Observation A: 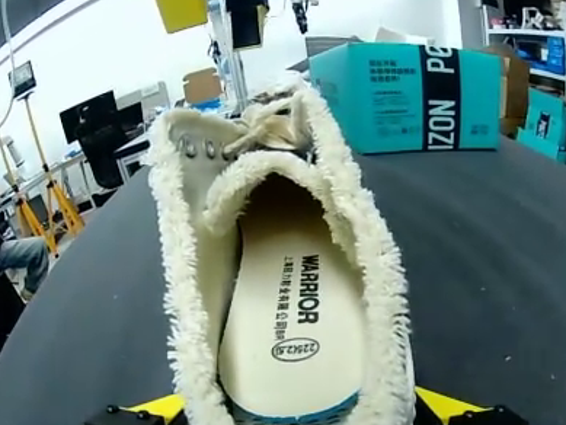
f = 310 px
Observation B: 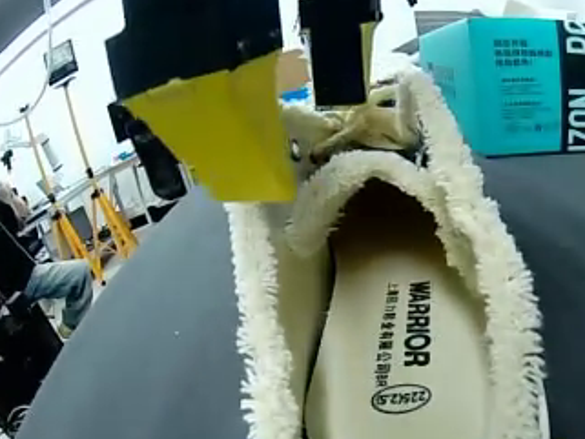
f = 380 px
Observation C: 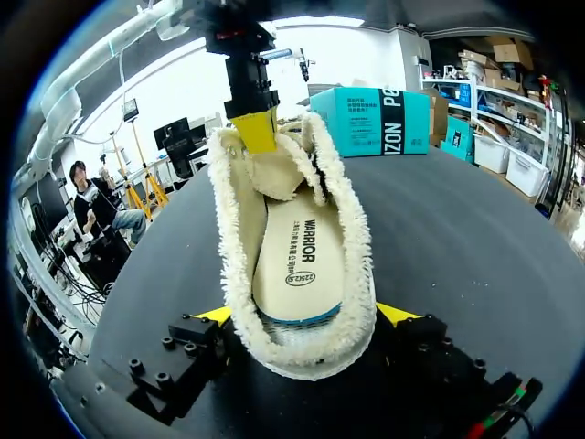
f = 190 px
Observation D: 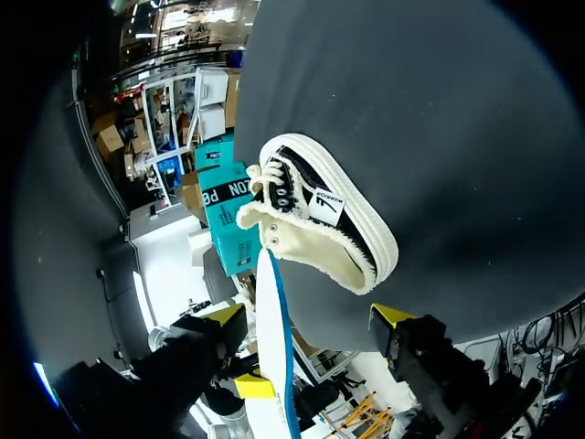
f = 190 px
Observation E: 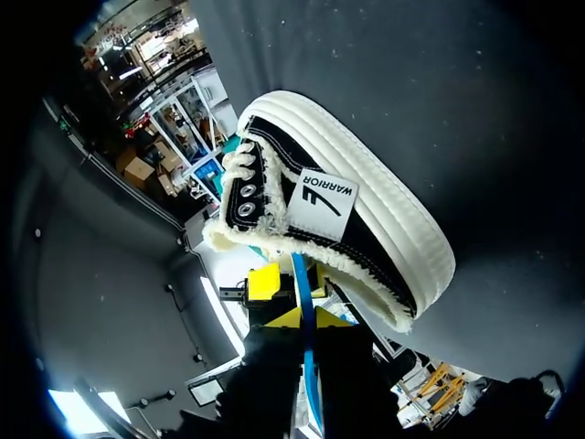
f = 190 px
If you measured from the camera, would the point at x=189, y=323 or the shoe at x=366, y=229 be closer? Closer: the shoe at x=366, y=229
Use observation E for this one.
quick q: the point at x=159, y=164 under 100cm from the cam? no
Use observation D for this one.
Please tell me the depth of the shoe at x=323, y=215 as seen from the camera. The camera is 19.2cm from the shoe at x=323, y=215.
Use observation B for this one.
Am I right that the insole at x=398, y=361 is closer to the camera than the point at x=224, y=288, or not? yes
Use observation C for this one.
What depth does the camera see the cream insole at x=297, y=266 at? 11.4cm or so.
